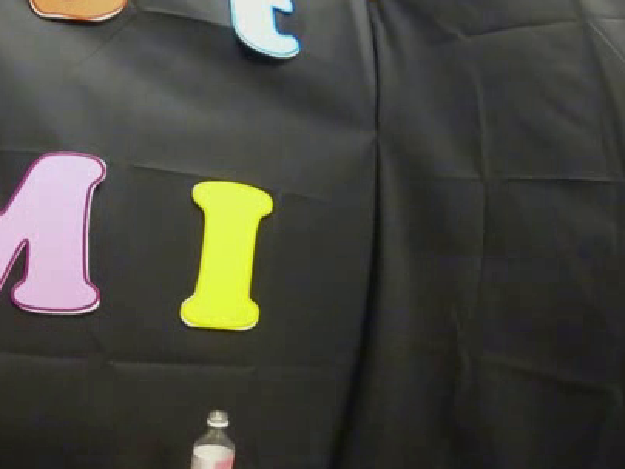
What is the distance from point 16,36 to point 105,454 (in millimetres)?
918

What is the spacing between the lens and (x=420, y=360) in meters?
1.02

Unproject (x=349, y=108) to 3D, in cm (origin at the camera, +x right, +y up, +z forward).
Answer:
(11.3, 34.4, 119.3)

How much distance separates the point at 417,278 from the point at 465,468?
0.45m

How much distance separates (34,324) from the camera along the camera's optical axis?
2.323 feet

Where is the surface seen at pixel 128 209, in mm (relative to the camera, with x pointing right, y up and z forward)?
(-318, 55, 830)

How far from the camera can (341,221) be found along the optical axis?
43.82 inches

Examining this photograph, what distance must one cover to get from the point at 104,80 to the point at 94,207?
0.936 feet

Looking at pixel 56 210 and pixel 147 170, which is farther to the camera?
pixel 147 170

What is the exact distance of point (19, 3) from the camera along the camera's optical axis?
2.498ft

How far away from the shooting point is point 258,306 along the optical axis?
0.96 meters

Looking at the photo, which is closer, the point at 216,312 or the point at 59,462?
the point at 59,462

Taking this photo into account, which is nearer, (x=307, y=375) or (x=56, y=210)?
(x=56, y=210)

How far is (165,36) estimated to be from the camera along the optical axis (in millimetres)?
934

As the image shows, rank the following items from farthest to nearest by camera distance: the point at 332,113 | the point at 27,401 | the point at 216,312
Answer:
the point at 332,113
the point at 216,312
the point at 27,401

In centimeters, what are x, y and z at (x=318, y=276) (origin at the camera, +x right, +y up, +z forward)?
(1.3, -9.9, 105.4)

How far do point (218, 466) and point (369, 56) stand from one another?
3.848 ft

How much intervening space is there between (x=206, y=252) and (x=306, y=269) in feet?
0.76

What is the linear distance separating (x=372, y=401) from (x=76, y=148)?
0.85 metres

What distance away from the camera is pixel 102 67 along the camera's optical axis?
84.1cm

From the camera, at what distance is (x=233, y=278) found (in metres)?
0.93

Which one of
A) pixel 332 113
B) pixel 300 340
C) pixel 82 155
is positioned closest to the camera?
pixel 82 155

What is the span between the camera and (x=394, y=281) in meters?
1.12
